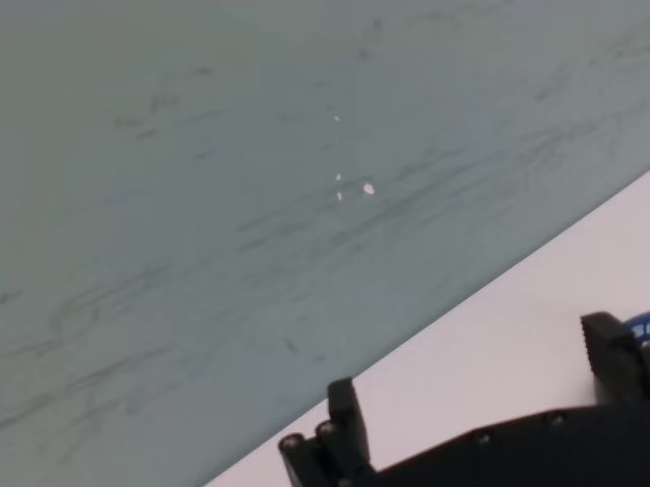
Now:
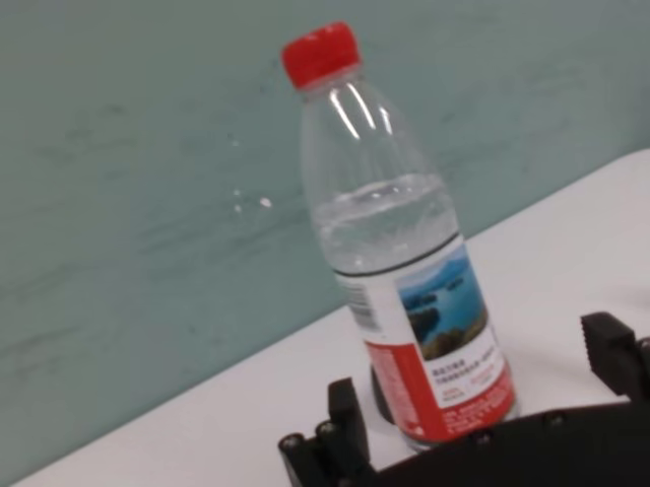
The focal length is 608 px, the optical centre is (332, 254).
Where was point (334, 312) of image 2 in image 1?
[443, 319]
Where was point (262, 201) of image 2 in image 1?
[365, 187]
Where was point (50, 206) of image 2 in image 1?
[128, 197]
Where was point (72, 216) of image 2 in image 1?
[155, 210]
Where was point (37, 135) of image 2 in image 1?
[109, 103]
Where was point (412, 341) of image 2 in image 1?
out of view
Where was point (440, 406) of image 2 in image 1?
out of view
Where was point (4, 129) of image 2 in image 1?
[68, 94]
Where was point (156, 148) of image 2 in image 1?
[250, 123]
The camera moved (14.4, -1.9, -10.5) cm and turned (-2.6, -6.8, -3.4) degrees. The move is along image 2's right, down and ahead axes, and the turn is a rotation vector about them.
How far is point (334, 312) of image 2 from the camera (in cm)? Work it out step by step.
In image 1: (443, 319)
Lens distortion: small
Without the rotation = (443, 319) rotated by (2.6, 6.8, 3.4) degrees = (516, 301)
Shift in x = 516 - 334 = 182 px
Pixels from centre = 516 - 332 = 184 px
Depth = (focal length · move right - pixels from centre · move ahead) / shift = (608 · 14.4 - 184 · (-10.5)) / 182 = (8755.2 - (-1932)) / 182 = 10687.2 / 182 = 58.7 cm
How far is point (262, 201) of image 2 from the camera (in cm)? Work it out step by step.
In image 1: (365, 187)
Lens distortion: small
Without the rotation = (365, 187) rotated by (2.6, 6.8, 3.4) degrees = (443, 162)
Shift in x = 443 - 262 = 181 px
Pixels from centre = 443 - 332 = 111 px
Depth = (focal length · move right - pixels from centre · move ahead) / shift = (608 · 14.4 - 111 · (-10.5)) / 181 = (8755.2 - (-1165.5)) / 181 = 9920.7 / 181 = 54.8 cm
